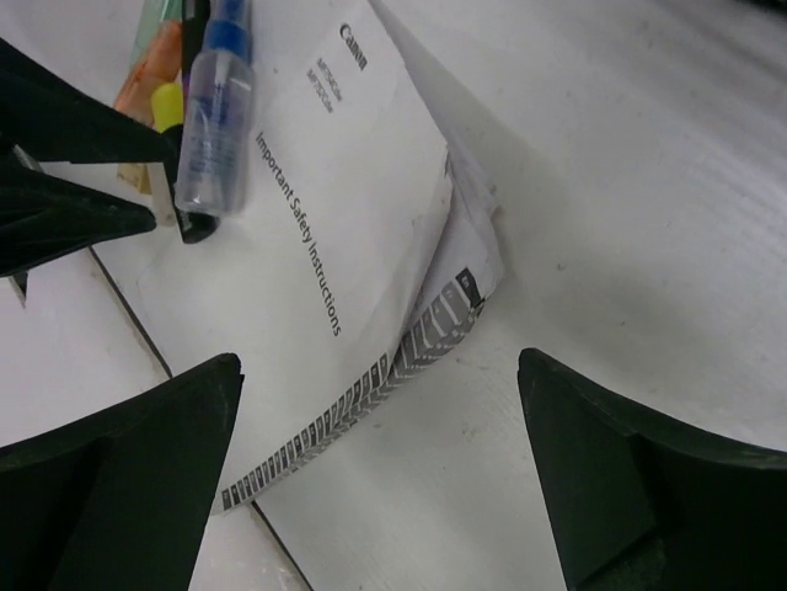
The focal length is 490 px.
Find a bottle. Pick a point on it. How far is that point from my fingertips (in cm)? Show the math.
Where the fingertips would meet: pixel (378, 362), depth ≈ 14.9 cm
Bottle: pixel (212, 171), depth ≈ 27.6 cm
Forward = object depth - fingertip depth = 27.6 - 14.9 = 12.7 cm
Right of the fingertips ≈ -10.0 cm
Down from the fingertips ≈ -9.2 cm
Distance = √(forward² + right² + down²) = √(12.7² + (-10.0)² + (-9.2)²) = 18.6 cm
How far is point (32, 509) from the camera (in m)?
0.065
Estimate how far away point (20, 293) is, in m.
0.477
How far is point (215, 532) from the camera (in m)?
0.335
